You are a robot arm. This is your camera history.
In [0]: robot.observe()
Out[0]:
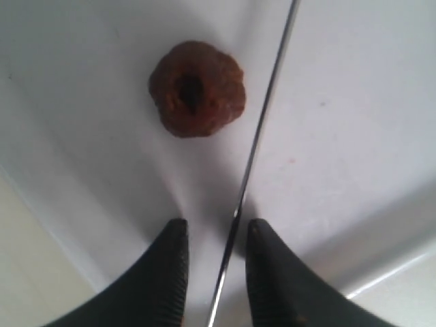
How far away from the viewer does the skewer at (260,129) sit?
Approximately 0.120 m.
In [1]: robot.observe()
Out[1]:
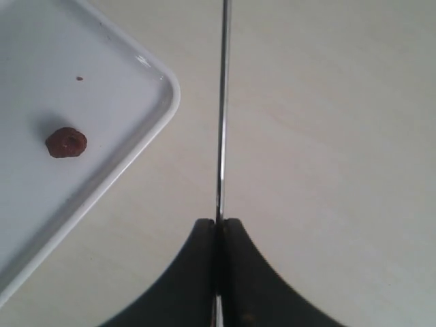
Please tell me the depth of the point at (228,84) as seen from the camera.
Approximately 0.293 m.
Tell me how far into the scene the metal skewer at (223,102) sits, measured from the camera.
Approximately 0.288 m.
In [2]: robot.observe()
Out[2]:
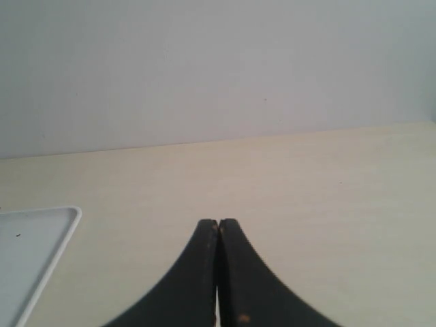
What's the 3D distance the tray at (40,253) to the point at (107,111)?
Approximately 0.299 m.
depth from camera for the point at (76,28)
Approximately 0.572 m.
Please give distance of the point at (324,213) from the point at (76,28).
Approximately 0.496 m.
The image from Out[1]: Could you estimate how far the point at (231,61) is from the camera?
Approximately 0.298 m.
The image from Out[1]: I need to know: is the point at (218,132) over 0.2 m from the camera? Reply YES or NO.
YES.
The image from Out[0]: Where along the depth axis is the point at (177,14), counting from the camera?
Approximately 0.109 m.
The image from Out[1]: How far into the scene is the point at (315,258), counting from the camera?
Approximately 0.268 m.
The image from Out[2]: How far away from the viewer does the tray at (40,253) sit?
Approximately 0.435 m.
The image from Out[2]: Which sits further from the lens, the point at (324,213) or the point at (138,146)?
The point at (138,146).
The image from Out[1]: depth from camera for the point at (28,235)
Approximately 0.258 m.
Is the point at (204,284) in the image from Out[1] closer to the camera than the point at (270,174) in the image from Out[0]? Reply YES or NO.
YES.
